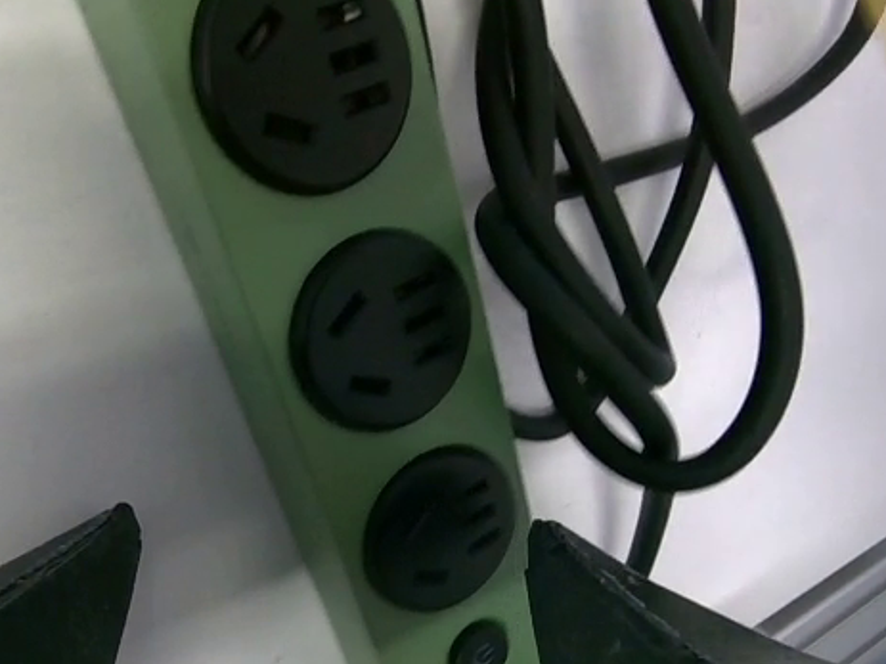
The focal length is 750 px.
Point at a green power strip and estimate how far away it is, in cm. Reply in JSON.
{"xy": [251, 238], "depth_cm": 11.9}
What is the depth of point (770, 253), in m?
0.131
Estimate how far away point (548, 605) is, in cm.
13.3
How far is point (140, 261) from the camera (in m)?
0.139
